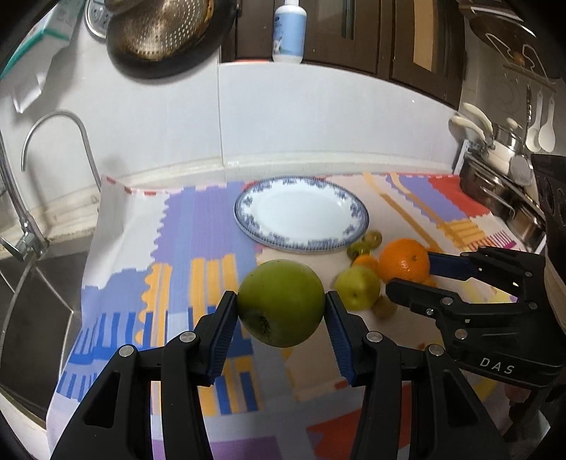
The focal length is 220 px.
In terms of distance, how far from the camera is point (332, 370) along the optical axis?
0.170 metres

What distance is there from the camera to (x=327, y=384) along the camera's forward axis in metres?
0.159

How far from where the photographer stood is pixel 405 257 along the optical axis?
127 millimetres

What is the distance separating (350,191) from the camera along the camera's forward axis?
0.396 metres

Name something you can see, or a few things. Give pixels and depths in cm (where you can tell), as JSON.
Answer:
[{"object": "empty blue-rimmed white plate", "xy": [301, 216], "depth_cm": 34.7}, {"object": "bottle", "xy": [290, 30]}, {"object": "utensil rack", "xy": [529, 77]}, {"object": "white backsplash", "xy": [318, 117], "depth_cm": 38.0}, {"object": "green apple", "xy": [281, 302], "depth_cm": 9.7}, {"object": "colourful cloth", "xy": [198, 247], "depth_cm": 28.7}]

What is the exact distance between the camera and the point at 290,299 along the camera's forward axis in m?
0.098

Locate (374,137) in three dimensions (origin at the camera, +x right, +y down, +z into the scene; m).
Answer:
(0.219, -0.240, 0.433)

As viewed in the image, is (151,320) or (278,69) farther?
(278,69)

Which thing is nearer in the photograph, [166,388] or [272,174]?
[166,388]

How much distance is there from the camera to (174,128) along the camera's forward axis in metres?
0.326

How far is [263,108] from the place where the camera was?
1.138 ft

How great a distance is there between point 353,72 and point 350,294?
48.7cm

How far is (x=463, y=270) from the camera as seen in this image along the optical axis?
11.8 cm

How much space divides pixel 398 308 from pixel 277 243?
0.565ft

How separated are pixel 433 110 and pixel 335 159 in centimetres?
34.2

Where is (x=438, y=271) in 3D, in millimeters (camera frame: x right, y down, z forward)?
(124, 25, 137)

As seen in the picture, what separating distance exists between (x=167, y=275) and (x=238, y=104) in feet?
1.012

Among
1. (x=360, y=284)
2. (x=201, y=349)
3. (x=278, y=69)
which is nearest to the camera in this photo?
(x=201, y=349)
